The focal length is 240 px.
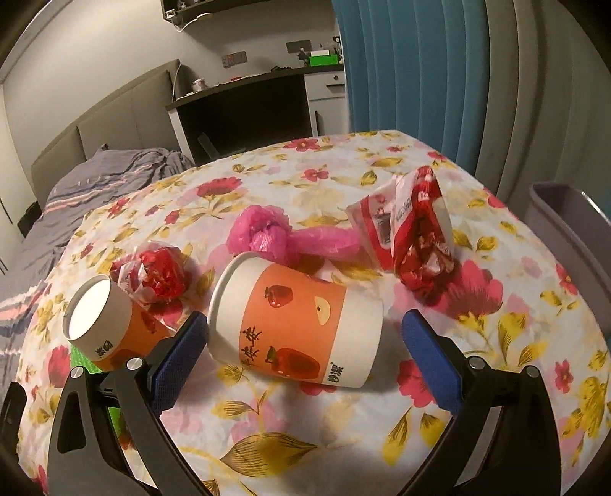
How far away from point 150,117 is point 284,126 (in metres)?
0.87

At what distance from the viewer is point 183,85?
112.9 cm

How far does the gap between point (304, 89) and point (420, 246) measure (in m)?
1.18

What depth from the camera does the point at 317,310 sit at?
10.7 cm

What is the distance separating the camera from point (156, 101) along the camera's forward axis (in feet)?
3.39

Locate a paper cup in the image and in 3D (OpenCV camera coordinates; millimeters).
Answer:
(296, 324), at (-4, 34, 103)

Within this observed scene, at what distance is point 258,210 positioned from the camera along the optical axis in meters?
0.18

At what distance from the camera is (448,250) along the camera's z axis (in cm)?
14.0

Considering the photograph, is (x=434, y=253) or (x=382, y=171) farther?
(x=382, y=171)

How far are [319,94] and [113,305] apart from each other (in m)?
1.24

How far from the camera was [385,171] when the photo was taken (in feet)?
1.02

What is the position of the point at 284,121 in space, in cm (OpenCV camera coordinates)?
(-11.5, -73.7, 120.2)

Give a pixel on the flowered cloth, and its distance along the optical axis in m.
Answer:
(344, 419), 0.112 m

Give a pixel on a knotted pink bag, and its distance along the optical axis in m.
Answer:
[268,232], 0.175 m

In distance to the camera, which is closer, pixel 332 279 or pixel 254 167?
pixel 332 279

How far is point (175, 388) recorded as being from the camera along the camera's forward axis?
68 millimetres

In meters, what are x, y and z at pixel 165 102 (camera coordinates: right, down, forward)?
(-0.855, -0.909, 1.058)

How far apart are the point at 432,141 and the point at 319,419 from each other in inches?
27.07

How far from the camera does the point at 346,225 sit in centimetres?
23.7

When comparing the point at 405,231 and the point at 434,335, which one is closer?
the point at 434,335
